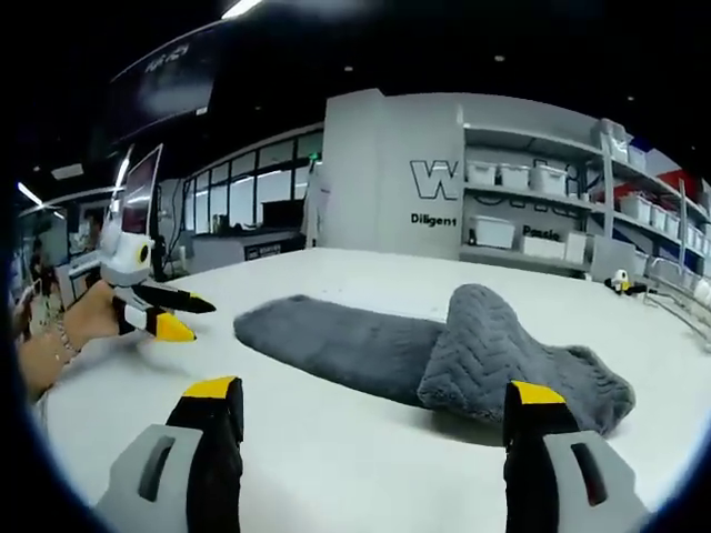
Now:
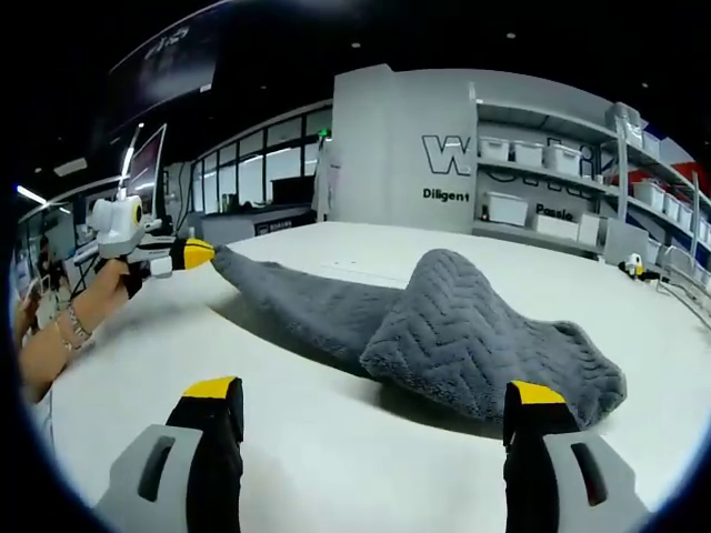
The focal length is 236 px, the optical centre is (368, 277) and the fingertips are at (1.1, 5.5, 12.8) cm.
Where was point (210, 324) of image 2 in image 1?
[222, 346]
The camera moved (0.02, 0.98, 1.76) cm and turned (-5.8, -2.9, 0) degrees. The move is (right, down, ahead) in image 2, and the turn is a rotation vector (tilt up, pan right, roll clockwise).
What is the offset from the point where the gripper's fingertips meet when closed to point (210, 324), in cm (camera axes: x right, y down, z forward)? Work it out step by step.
In image 1: (222, 346)
Lens distortion: too large to triangulate
Depth ≈ 24.8 cm
Right of the camera ≈ -20.3 cm
Down from the camera ≈ 6.1 cm
From the fingertips = (right, down, depth) - fingertips = (-20.3, 6.1, 24.8) - (1.1, 5.5, 12.8) = (-21.4, 0.6, 12.0) cm
Between the fingers? no
